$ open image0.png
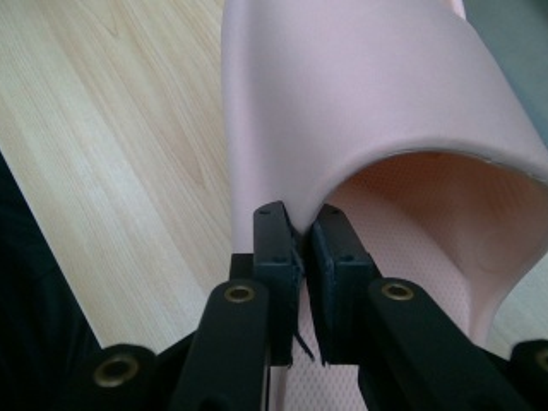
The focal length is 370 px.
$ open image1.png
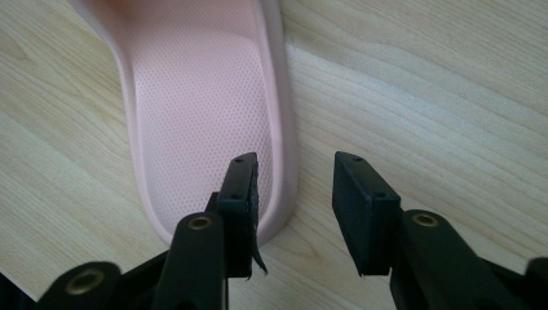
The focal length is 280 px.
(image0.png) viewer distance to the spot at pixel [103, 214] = 27.1 cm
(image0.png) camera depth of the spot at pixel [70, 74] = 29.0 cm
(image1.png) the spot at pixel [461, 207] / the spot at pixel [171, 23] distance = 19.0 cm
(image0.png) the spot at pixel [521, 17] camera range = 27.0 cm
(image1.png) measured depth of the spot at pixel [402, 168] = 15.7 cm
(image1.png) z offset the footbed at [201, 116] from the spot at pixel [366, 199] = 7.1 cm
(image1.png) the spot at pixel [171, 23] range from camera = 15.8 cm
